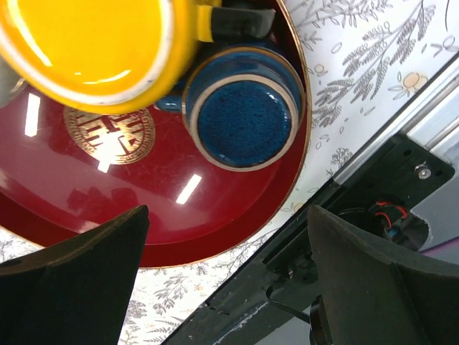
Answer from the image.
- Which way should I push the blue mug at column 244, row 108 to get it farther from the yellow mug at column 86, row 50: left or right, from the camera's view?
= right
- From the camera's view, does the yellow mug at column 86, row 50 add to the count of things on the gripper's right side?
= no
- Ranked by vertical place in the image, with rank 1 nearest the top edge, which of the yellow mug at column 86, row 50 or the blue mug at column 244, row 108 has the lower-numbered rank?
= the yellow mug
